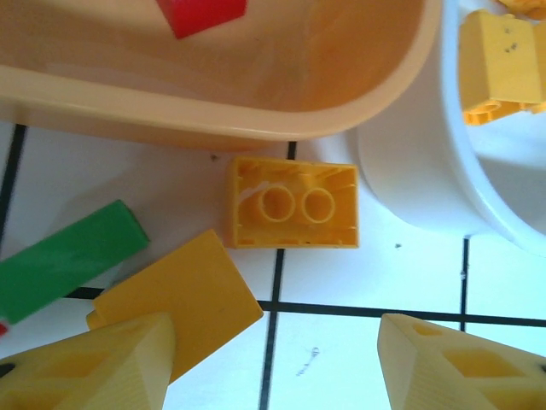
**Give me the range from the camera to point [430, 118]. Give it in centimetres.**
The camera is 9.8 centimetres from point [430, 118].

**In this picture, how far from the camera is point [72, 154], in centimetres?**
Around 12.0 centimetres.

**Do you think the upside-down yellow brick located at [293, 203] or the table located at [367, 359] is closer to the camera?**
The upside-down yellow brick is nearer.

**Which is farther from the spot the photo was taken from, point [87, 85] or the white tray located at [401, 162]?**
the white tray located at [401, 162]

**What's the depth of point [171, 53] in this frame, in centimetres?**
Roughly 13.1 centimetres.

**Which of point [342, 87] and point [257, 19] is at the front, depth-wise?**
Point [342, 87], it seems.

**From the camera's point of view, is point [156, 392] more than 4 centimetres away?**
Yes.

